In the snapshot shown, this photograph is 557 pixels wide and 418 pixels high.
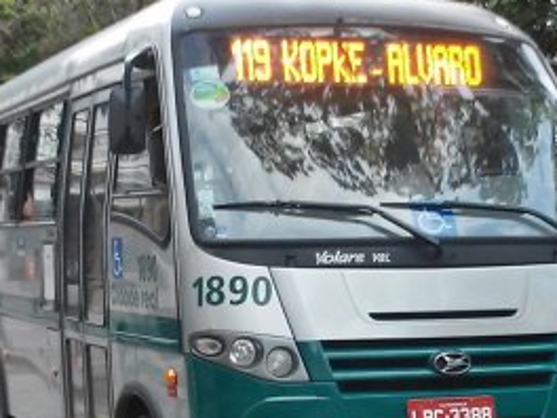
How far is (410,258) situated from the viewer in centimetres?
685

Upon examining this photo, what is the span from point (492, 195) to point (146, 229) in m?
1.72

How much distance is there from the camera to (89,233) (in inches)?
331

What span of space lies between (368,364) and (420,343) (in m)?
0.27

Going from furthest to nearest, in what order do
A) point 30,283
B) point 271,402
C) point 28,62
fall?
point 28,62 > point 30,283 > point 271,402

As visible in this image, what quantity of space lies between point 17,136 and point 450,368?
15.5 feet

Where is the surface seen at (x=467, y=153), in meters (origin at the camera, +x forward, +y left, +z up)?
(7.33, -0.94, 0.28)

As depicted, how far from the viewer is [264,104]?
7.26 metres

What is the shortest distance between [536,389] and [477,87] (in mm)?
1630

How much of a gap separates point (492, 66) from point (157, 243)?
1999mm

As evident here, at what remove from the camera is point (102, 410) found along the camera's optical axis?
8.23 m

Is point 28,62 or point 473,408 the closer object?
point 473,408

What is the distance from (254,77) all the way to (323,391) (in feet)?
5.44

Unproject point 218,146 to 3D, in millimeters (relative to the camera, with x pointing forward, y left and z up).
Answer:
(7083, 286, 296)

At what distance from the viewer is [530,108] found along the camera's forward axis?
7.63 metres

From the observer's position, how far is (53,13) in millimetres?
32891

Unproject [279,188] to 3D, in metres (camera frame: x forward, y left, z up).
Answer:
(6.99, -0.01, 0.09)

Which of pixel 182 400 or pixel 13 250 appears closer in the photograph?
pixel 182 400

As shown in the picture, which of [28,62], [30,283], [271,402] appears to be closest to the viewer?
[271,402]

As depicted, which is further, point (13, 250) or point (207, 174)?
point (13, 250)

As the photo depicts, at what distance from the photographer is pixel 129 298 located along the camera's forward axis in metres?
7.62

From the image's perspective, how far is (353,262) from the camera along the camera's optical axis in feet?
22.2

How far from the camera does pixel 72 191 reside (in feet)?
28.8
